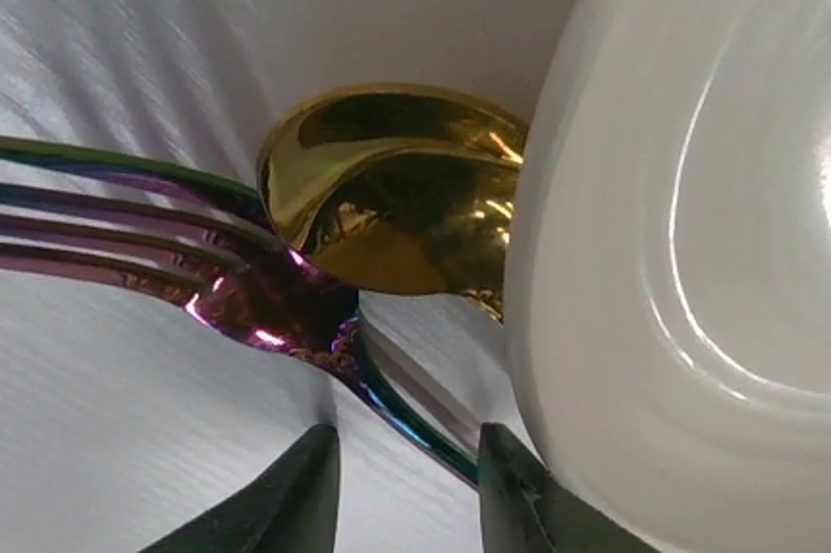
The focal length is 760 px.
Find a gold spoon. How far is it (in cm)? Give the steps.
Pixel: (384, 178)
Edge pixels: (368, 290), (416, 85)
Size in pixels = √((416 - 368)² + (290 - 85)²) = 211 px
Physical size ≈ 2.8 cm
Depth = focal length · physical size / size in pixels = 760 · 2.8 / 211 = 10.1 cm
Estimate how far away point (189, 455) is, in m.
0.15
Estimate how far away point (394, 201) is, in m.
0.10
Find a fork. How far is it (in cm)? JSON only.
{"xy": [243, 284], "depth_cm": 11.1}
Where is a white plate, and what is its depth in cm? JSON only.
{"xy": [776, 270], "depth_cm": 12.4}
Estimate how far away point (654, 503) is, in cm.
14.0
